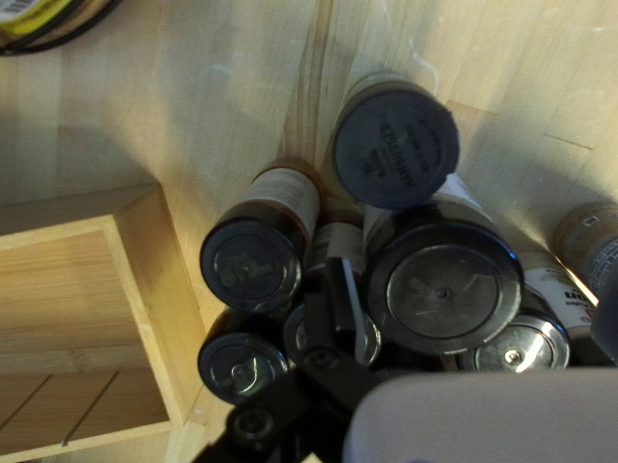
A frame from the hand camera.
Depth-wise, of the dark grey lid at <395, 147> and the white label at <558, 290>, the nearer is the dark grey lid.
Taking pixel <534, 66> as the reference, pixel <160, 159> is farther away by 4 centimeters.
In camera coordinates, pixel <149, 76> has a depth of 27 centimeters.
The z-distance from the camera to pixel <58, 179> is 30 centimeters.
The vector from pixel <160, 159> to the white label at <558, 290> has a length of 24 centimeters.
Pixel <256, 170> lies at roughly 28 centimeters from the camera.
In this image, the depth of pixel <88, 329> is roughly 33 centimeters.
